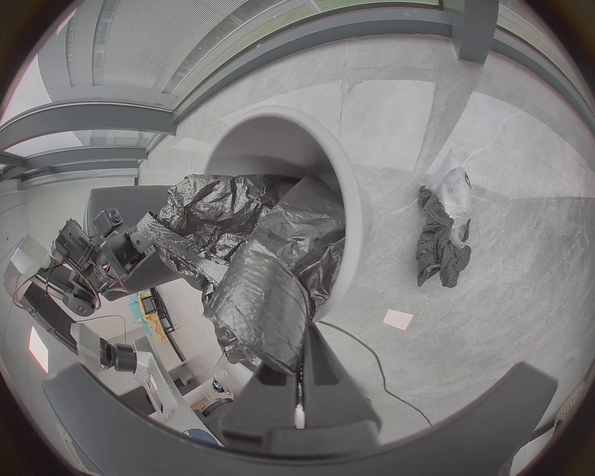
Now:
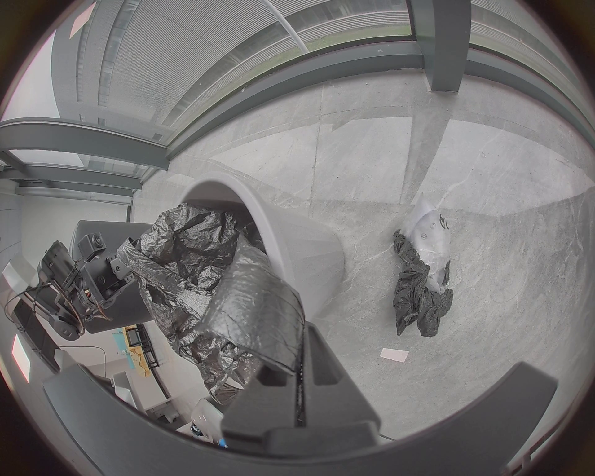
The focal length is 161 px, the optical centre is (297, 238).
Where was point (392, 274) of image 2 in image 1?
[414, 229]
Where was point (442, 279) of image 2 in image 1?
[462, 235]
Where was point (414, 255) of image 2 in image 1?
[440, 208]
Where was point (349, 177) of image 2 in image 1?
[376, 132]
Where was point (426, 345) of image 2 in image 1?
[440, 302]
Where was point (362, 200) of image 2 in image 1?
[389, 155]
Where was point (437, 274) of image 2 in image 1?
[459, 229]
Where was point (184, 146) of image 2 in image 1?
[192, 108]
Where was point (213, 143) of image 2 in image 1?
[225, 101]
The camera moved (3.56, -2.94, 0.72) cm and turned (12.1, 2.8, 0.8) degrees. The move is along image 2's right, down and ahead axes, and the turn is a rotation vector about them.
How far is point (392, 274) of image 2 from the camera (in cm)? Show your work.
Same point in image 1: (414, 229)
Lens distortion: too large to triangulate
Estimated depth ≈ 26.4 cm
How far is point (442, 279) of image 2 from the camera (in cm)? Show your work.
Same point in image 1: (462, 235)
Lens distortion: too large to triangulate
Estimated depth ≈ 18.3 cm
